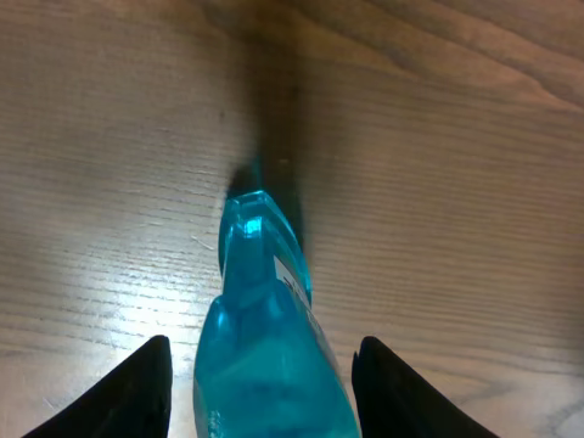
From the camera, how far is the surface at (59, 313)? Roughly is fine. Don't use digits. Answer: eight inches
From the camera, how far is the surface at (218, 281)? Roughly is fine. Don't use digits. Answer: nine inches
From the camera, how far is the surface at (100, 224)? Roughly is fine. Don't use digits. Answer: eight inches
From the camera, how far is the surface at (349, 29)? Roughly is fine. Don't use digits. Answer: eight inches
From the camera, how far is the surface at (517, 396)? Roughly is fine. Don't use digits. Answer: eleven inches
